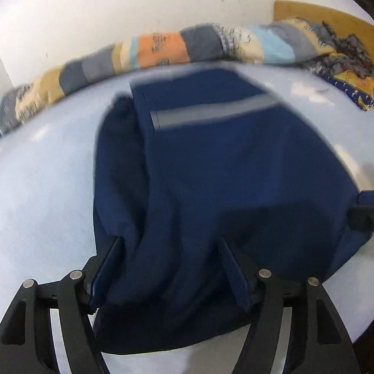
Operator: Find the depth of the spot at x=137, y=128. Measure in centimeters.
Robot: Around 18.4 centimeters
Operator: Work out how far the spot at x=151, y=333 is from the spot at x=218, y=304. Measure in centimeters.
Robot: Around 4.5 centimeters
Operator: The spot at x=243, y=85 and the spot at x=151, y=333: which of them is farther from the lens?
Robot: The spot at x=243, y=85
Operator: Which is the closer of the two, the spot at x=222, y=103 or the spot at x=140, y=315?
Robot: The spot at x=140, y=315
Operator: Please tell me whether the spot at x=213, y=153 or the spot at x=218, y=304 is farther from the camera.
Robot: The spot at x=213, y=153
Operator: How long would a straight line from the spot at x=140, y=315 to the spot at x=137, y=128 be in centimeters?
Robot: Around 17.8 centimeters
